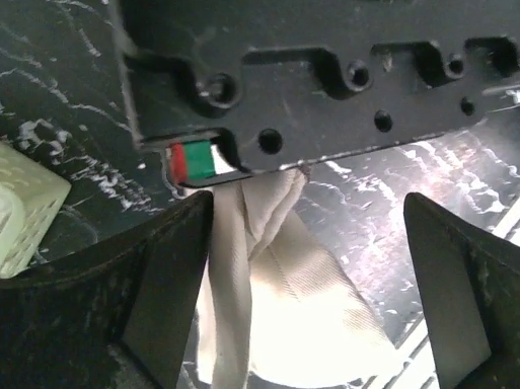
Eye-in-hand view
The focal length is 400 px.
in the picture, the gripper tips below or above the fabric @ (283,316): Above.
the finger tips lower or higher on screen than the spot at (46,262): Higher.
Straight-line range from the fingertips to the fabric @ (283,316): 0.049 m.
